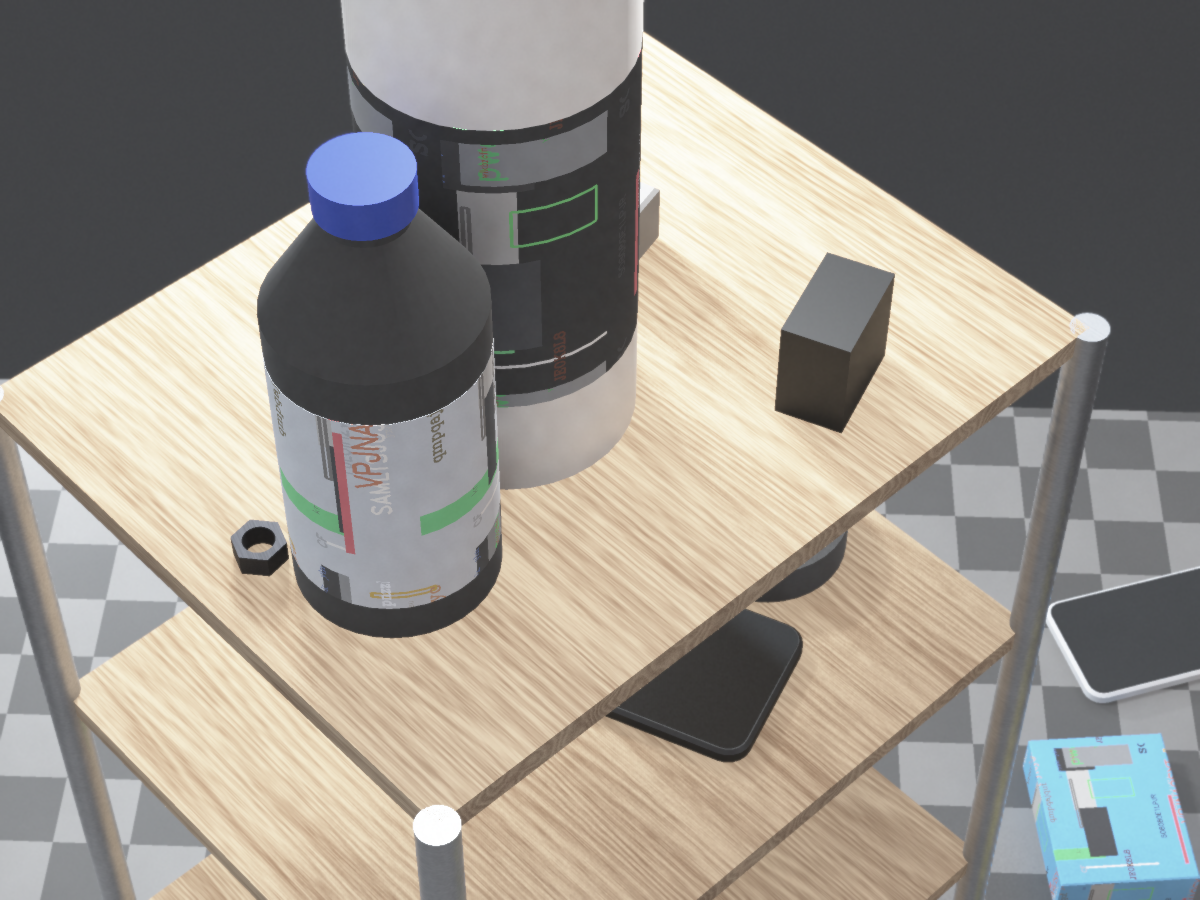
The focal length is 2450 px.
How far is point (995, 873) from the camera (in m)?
1.314
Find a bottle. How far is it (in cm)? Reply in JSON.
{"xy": [383, 400], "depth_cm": 68.8}
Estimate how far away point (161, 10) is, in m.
3.067
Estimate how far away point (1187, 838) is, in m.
1.298
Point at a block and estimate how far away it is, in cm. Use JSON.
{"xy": [833, 342], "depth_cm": 80.0}
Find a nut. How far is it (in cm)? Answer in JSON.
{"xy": [255, 537], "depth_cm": 79.1}
